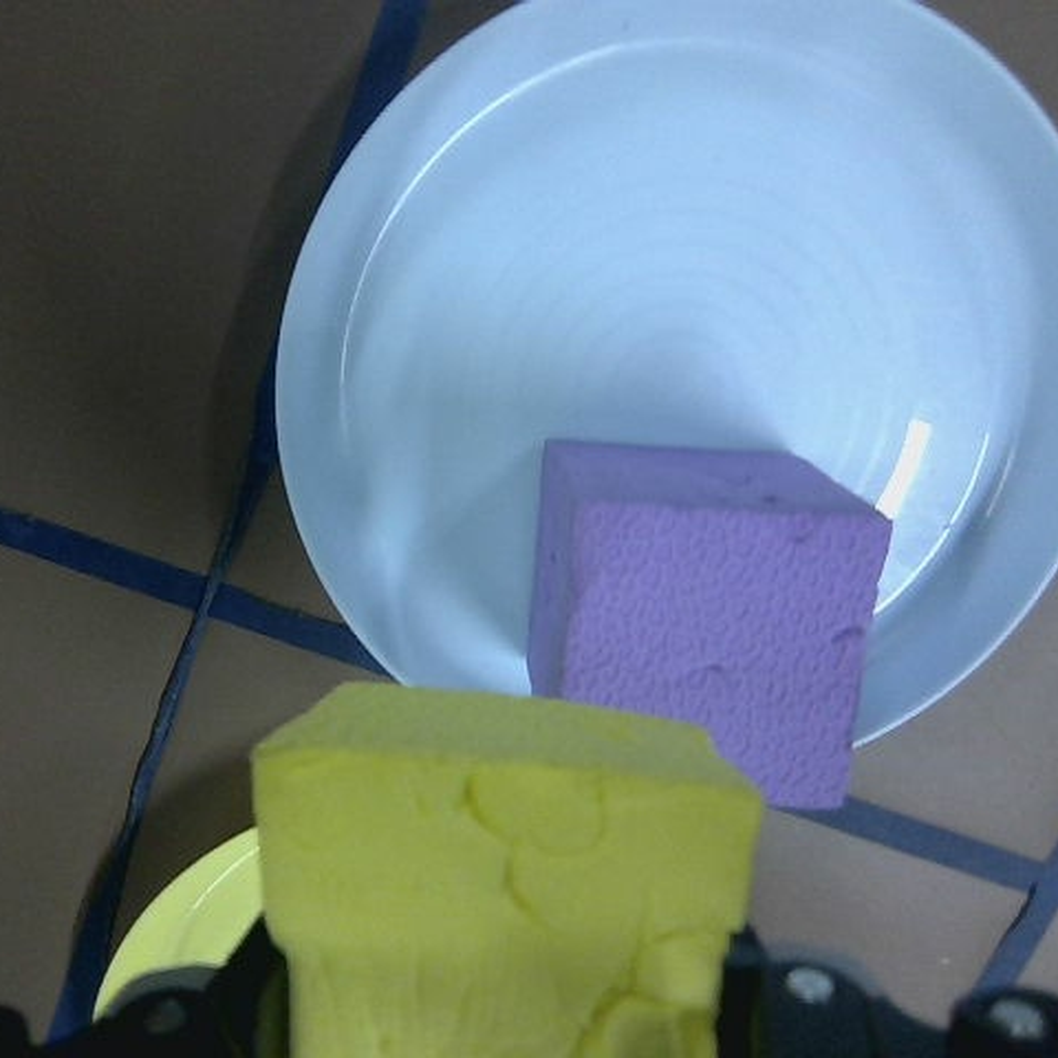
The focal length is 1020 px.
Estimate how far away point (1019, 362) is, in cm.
23.3
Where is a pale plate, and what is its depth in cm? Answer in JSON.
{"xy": [792, 225], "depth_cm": 23.1}
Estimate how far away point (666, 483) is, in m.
0.207
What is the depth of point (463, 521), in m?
0.249
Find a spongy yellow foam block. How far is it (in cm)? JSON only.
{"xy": [503, 876], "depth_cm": 11.9}
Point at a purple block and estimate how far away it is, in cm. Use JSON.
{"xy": [708, 578], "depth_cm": 19.1}
